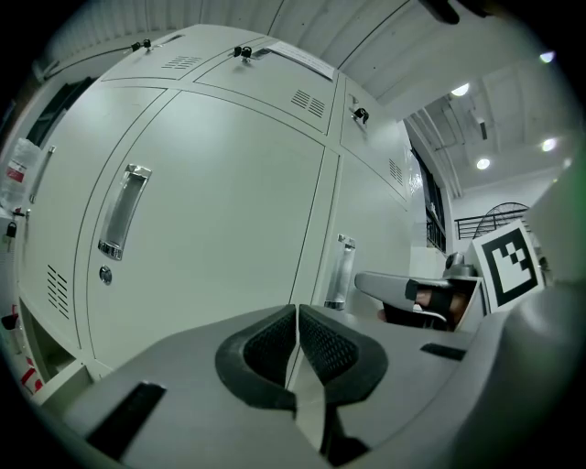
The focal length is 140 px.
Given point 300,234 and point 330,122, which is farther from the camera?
point 330,122

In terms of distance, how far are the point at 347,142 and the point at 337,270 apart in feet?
0.823

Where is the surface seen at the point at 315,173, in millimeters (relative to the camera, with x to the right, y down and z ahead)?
(32, -93, 196)

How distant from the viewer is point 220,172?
5.56 inches

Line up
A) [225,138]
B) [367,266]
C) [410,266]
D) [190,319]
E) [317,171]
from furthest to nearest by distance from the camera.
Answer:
[410,266] > [367,266] > [317,171] > [225,138] > [190,319]

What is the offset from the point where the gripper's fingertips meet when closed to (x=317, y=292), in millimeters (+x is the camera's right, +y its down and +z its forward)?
(24, 25, 68)

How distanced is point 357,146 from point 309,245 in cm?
24.9

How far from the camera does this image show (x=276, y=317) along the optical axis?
8.4 centimetres

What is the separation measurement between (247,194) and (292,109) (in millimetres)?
188

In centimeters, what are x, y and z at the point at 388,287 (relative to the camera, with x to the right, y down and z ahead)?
(9.7, 5.3, 12.0)

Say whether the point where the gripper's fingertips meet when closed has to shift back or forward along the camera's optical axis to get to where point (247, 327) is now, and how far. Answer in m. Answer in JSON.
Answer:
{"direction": "back", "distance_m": 0.043}

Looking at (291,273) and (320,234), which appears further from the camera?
(320,234)

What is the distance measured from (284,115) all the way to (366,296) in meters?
0.343

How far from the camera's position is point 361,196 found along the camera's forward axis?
235mm

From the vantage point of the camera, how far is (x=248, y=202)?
153mm

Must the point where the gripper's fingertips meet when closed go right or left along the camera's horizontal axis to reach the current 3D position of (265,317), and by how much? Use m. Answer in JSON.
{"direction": "left", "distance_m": 0.027}

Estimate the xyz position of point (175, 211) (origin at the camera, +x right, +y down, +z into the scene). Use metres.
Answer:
(-0.125, -0.025, 0.119)

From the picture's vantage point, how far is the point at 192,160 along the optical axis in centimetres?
12.8

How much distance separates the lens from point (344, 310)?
198 mm

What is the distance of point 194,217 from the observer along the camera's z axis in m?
0.127

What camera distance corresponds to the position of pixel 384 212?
0.865 feet

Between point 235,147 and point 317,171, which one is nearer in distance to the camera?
point 235,147

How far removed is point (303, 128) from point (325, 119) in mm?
74

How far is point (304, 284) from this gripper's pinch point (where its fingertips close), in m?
0.063

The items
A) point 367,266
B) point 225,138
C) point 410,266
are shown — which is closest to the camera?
point 225,138

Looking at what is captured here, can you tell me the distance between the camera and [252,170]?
15.7cm
